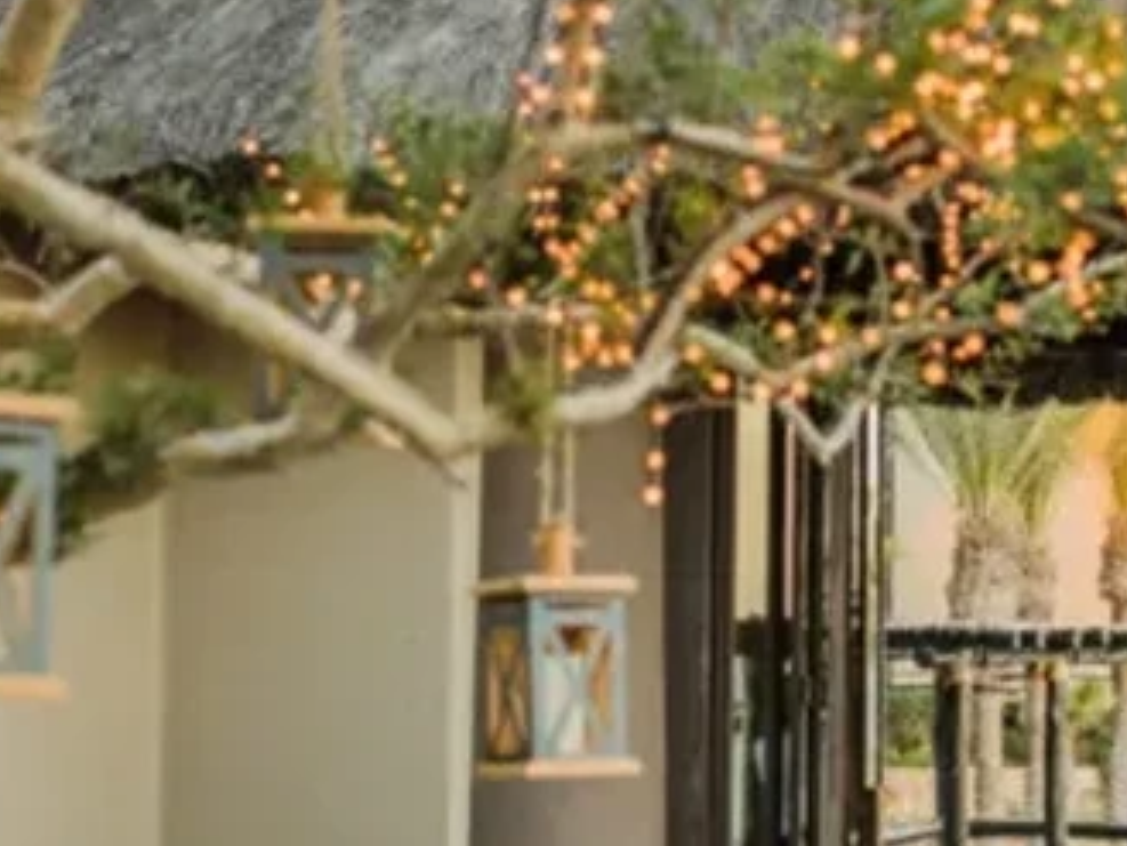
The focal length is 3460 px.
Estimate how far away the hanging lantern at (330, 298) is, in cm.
507.8
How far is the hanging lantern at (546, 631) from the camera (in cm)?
479.3
